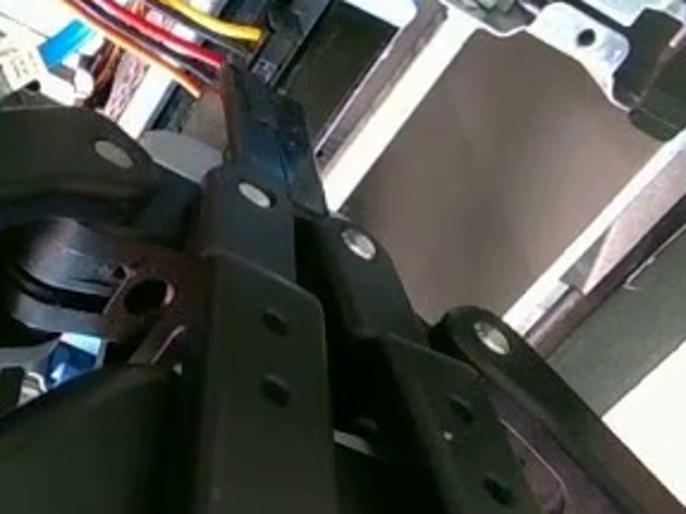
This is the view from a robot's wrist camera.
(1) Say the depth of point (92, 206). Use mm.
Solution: about 106 mm
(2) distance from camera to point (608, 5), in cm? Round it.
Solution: about 15 cm
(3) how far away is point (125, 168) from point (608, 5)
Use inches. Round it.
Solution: about 3 in
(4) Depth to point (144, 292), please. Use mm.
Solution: about 112 mm
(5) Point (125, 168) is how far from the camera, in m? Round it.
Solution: about 0.11 m
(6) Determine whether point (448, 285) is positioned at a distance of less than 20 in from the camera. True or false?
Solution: true
